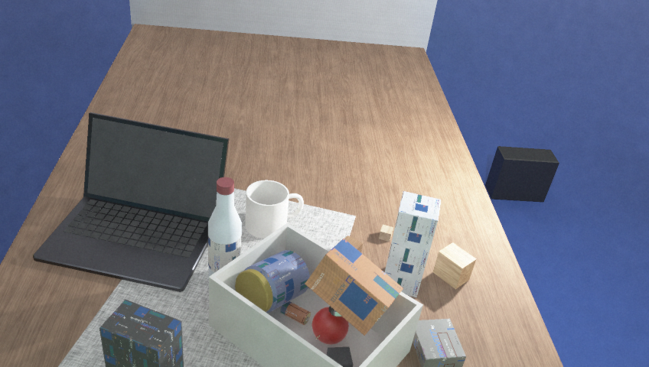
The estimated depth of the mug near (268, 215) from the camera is 1.25 metres.
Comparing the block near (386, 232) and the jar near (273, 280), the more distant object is the block.
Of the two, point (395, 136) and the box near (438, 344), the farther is point (395, 136).
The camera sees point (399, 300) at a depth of 1.03 metres.
